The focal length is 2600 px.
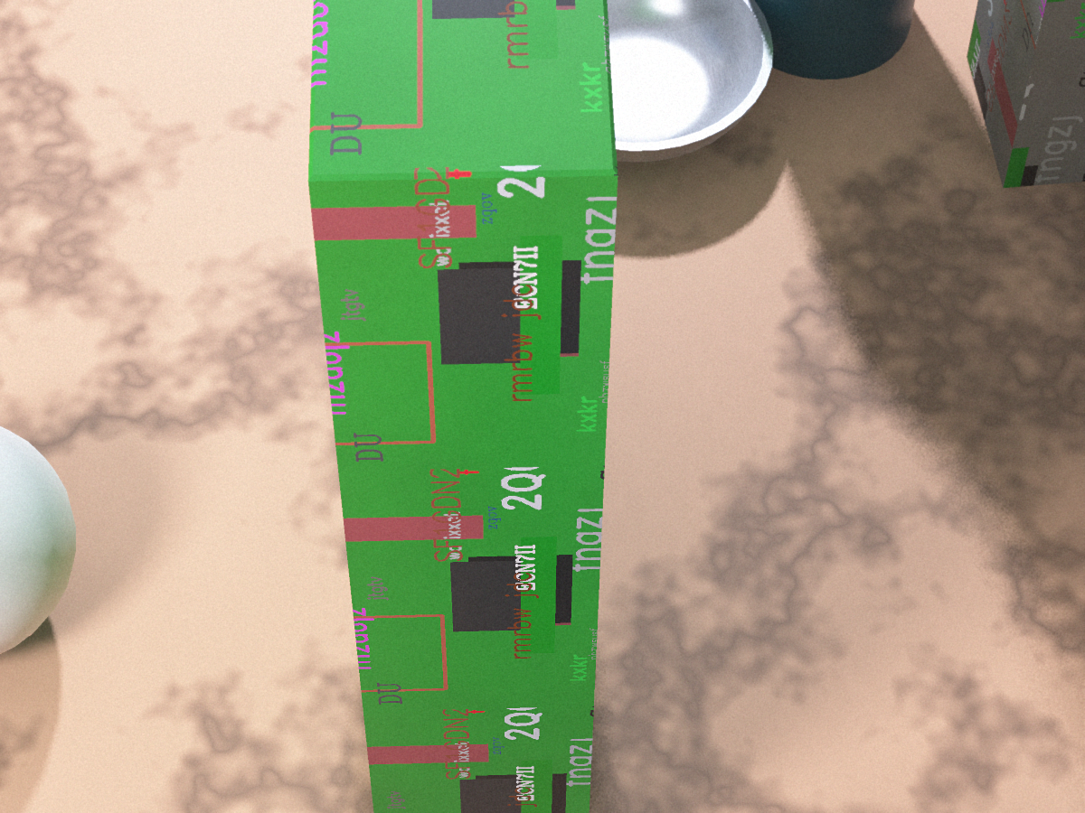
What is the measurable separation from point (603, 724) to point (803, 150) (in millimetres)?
216

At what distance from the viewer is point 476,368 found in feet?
1.580

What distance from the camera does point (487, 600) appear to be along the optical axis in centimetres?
54.9

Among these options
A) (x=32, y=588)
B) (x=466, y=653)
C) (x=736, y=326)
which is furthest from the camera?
(x=736, y=326)

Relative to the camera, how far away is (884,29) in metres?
0.829

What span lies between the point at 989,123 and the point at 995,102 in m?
0.012

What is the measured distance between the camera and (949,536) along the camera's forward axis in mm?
739

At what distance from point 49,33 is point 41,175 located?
61mm

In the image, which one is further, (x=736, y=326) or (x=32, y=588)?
(x=736, y=326)

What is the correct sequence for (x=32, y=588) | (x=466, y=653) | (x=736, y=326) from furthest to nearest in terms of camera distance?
1. (x=736, y=326)
2. (x=32, y=588)
3. (x=466, y=653)

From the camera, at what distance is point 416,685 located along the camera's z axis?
0.578 meters

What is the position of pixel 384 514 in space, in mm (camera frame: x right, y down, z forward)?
(-32, 22, 521)

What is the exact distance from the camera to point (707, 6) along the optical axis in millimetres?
838

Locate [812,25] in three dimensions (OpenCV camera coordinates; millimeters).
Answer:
(85, -120, 821)

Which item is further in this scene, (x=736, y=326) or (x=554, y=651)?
(x=736, y=326)

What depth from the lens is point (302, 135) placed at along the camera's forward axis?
825mm

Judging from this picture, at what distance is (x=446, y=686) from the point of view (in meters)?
0.579

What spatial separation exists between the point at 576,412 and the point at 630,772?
0.223 meters

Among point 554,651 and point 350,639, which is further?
point 350,639

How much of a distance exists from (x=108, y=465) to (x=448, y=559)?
24.1 centimetres

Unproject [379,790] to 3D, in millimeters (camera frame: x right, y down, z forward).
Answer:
(-39, 92, 619)

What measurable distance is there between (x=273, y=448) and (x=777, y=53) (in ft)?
0.706

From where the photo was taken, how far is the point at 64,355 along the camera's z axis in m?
0.774
